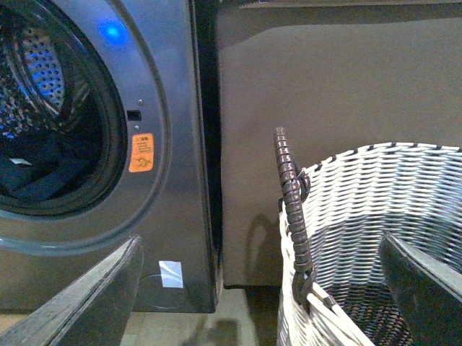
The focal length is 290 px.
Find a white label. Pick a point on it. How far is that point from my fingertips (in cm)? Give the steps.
Where the fingertips would meet: pixel (253, 240), depth ≈ 10.0 cm
White label: pixel (170, 269), depth ≈ 53.0 cm
Forward = object depth - fingertip depth = 53.0 - 10.0 = 43.0 cm
Right of the fingertips ≈ -12.0 cm
Down from the fingertips ≈ 15.1 cm
Total distance = sqrt(forward^2 + right^2 + down^2) = sqrt(43.0^2 + (-12.0)^2 + 15.1^2) = 47.1 cm
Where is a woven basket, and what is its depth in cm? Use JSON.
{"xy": [400, 189], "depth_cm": 43.7}
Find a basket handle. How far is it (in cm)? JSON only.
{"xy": [296, 184], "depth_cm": 20.6}
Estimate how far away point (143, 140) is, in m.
0.41
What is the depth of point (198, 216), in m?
0.47
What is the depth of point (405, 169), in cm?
42.4
